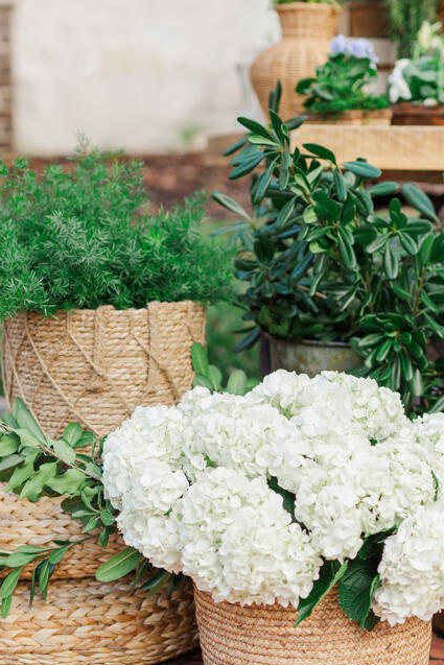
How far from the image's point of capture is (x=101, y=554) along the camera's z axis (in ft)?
8.22

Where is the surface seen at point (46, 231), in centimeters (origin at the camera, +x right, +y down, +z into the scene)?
(-42, -24, 261)

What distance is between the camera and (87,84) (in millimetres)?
10692

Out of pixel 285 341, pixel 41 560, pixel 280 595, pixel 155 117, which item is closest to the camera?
pixel 280 595

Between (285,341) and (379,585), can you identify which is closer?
(379,585)

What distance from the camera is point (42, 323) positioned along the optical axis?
2549mm

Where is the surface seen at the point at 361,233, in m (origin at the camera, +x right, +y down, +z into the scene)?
(0.32, -0.23, 2.48)

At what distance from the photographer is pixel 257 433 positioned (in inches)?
84.0

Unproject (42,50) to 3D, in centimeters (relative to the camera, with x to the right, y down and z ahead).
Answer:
(-176, -277, 1058)

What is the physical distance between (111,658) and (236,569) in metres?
0.65

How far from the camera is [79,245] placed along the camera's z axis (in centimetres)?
245

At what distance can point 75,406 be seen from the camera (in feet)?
8.48

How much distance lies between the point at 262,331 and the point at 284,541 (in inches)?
41.2

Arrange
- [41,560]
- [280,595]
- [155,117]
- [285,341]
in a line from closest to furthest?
[280,595]
[41,560]
[285,341]
[155,117]

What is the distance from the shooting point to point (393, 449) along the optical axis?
212cm

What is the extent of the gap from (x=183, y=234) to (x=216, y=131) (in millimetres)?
8341

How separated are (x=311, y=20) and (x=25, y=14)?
770cm

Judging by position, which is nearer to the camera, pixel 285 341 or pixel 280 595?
pixel 280 595

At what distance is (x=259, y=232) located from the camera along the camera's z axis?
292cm

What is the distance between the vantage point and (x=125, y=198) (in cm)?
274

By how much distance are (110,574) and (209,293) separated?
762mm

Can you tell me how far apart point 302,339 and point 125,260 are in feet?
1.86

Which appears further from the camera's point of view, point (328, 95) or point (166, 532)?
point (328, 95)
